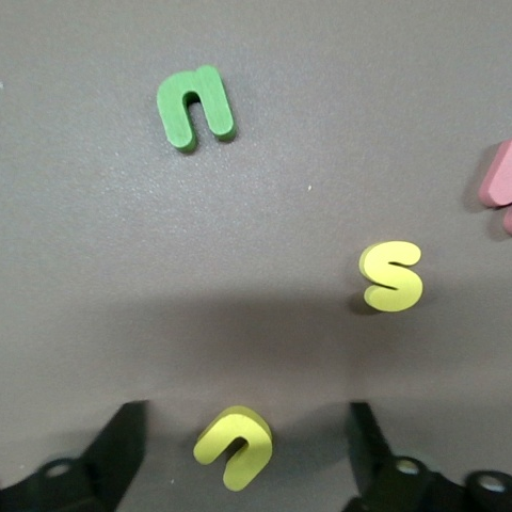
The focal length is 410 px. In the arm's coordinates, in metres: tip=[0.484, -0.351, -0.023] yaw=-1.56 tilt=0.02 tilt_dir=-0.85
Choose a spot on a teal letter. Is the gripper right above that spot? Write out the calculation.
Teal letter: at (185, 88)
Going straight down, the gripper lands at: (246, 416)
Error right in the picture ≈ -0.017 m
Error up in the picture ≈ 0.122 m
Picture right, in the arm's axes = (cos(yaw), sin(yaw)) = (cos(-1.56), sin(-1.56)) = (0.011, -1.000)
Picture up, in the arm's axes = (-sin(yaw), cos(yaw)) = (1.000, 0.011)
Move = error right × picture right + error up × picture up = -0.017 × (0.011, -1.000) + 0.122 × (1.000, 0.011) = (0.122, 0.018) m
New position = tip + move = (0.484, -0.351) + (0.122, 0.018) = (0.606, -0.333) m
Distance to move = √(0.122² + 0.018²) = 0.123 m
Lined up (within 0.02 m)? 0.123 ≥ 0.02, so no
